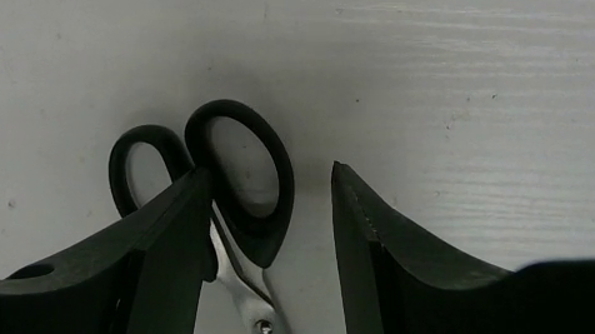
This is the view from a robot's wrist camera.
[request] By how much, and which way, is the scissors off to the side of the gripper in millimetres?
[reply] left 9 millimeters
